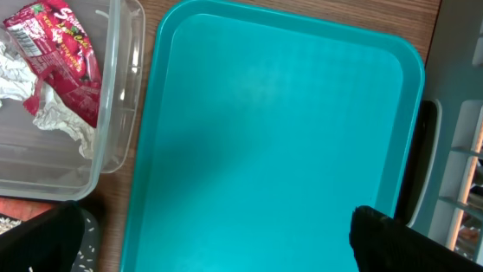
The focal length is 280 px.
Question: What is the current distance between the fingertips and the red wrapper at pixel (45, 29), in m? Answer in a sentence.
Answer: The distance separating the red wrapper at pixel (45, 29) from the fingertips is 0.270 meters.

